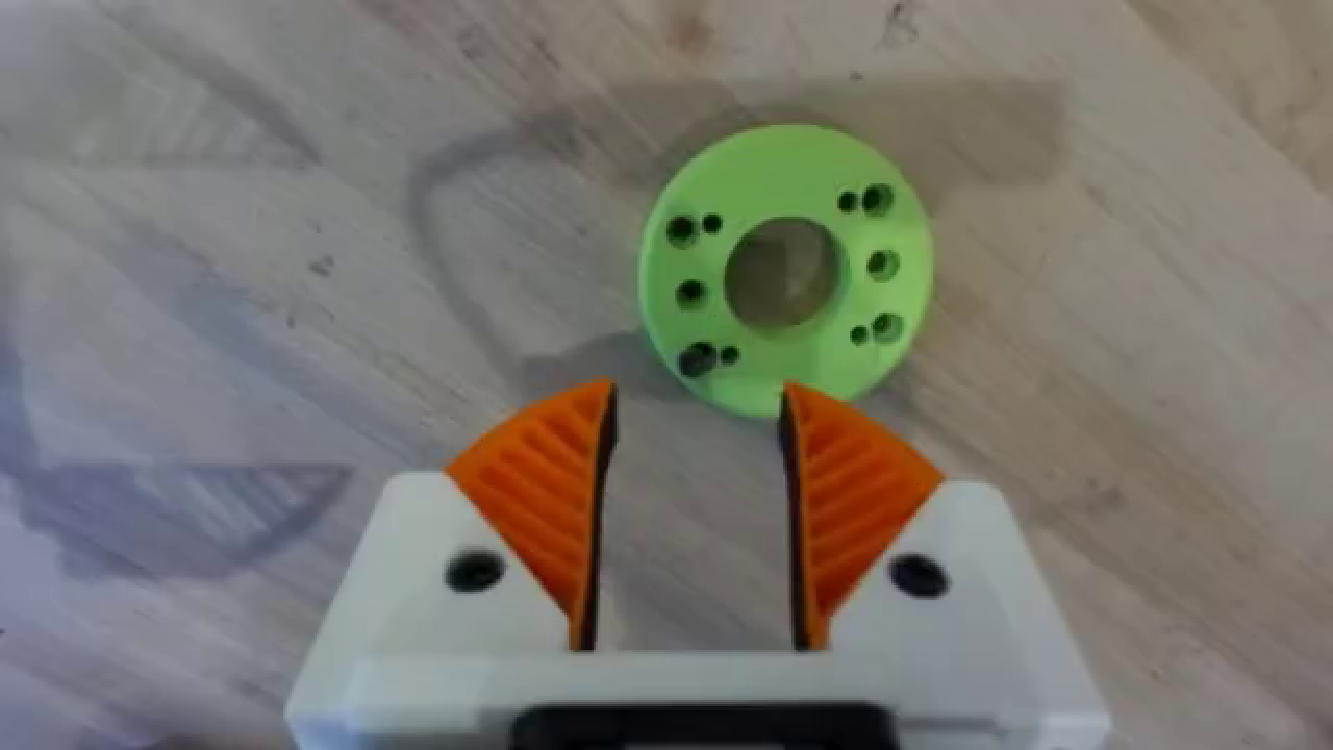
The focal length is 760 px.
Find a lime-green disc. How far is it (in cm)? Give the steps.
Position in the image: (784, 169)
Edges: (640, 270), (932, 270)
Size in the image = 932 - 640 = 292 px
Physical size ≈ 8.6 cm
Distance from the camera = focal length · physical size / size in the image = 760 · 8.6 / 292 = 22.4 cm
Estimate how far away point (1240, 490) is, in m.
0.269
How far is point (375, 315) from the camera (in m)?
0.241
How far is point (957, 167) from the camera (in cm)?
23.5
